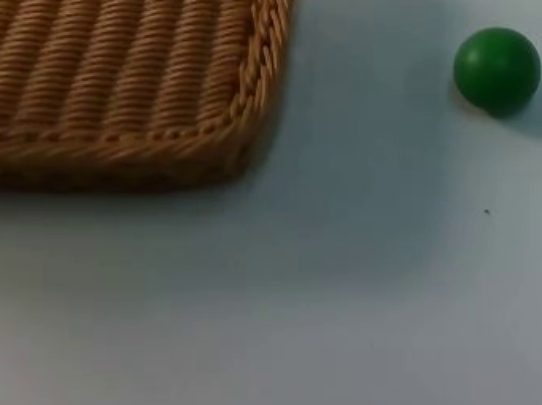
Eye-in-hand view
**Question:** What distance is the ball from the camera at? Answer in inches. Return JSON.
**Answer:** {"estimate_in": 18.8}

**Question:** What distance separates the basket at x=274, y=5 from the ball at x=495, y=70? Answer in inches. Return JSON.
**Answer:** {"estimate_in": 4.6}

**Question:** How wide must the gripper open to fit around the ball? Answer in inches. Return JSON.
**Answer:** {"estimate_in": 1.7}

